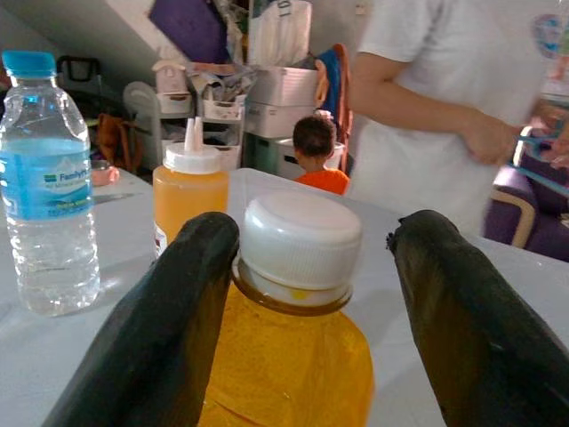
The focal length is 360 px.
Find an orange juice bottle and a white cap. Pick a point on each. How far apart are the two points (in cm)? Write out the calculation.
Orange juice bottle: pixel (190, 182), depth ≈ 24.0 cm
White cap: pixel (300, 239), depth ≈ 7.9 cm
Gap in the image plane ≈ 7.0 cm
Depth gap = 24.0 - 7.9 = 16.1 cm
Straight-line distance = sqrt(gap in the image plane^2 + depth gap^2) = sqrt(7.0^2 + 16.1^2) = 17.6 cm
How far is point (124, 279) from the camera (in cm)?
35.7
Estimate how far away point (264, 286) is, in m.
0.08
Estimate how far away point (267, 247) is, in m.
0.08
